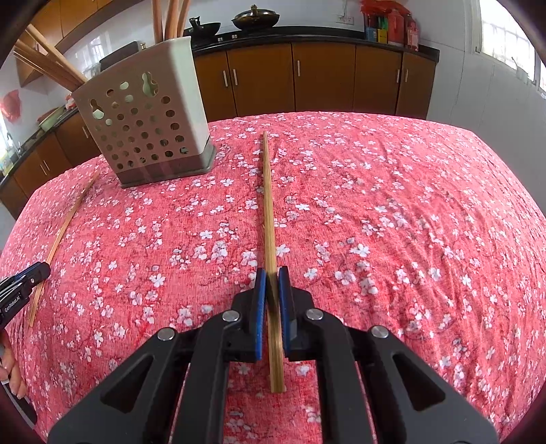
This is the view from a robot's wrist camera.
camera-to-point (343, 98) minus camera-to-point (234, 272)? A rough figure will do. Reply in plain English.

That's about 102 cm.

Point (306, 359) or point (332, 246), farther from camera? Reply in plain English.

It's point (332, 246).

Distance of point (384, 227) from the lens? A rough figure will do. Reply in plain English.

14 cm.

Answer this for the image: point (270, 75) closer to the camera than point (418, 159)? Yes or no?

No

need distance point (343, 98) to point (418, 159)
A rough figure will do. Reply in plain English.

It comes to 122 cm.

